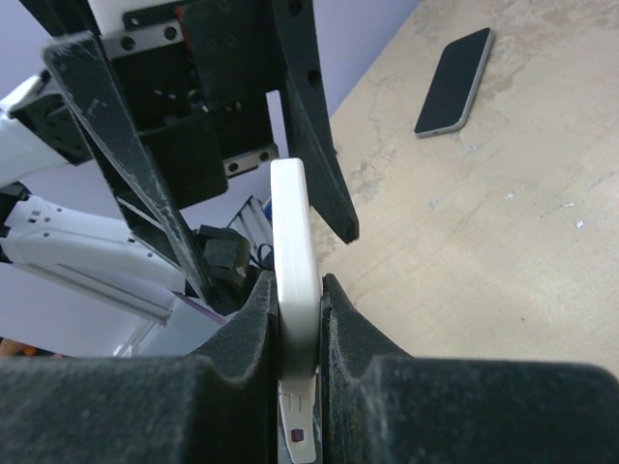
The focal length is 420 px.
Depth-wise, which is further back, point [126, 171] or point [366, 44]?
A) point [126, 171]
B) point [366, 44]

B) point [366, 44]

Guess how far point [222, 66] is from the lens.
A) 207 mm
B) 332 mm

A) 207 mm

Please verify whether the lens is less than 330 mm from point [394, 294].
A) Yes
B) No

B) No

